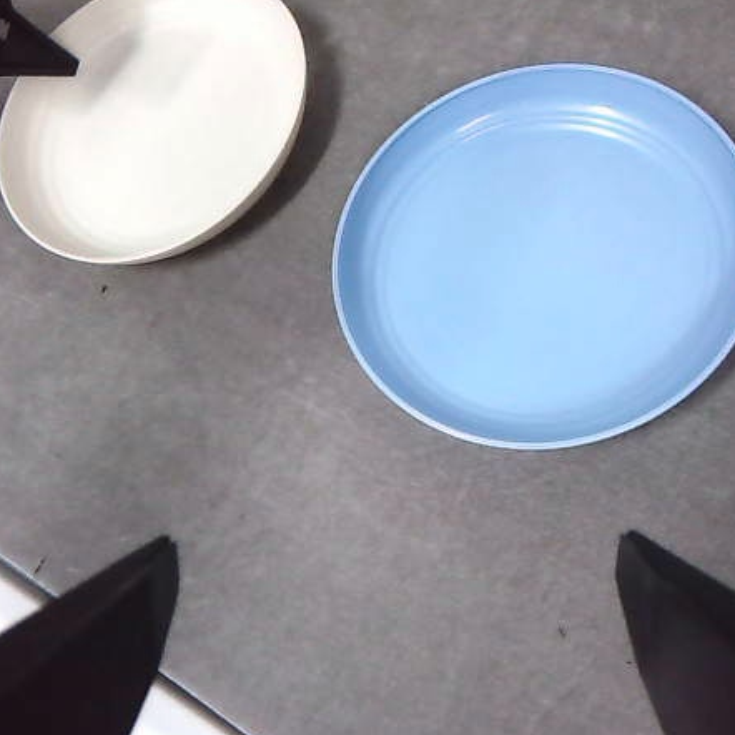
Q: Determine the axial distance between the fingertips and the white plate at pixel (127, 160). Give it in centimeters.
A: About 37.5 cm.
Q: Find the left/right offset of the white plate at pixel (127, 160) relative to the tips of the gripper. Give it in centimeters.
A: Left by 16.6 cm.
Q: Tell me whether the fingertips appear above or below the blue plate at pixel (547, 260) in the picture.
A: Below.
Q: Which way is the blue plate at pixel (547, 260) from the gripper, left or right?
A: Right.
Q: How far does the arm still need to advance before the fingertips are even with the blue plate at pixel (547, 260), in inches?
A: About 10.4 in.
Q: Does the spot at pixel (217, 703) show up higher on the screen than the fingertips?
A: No.
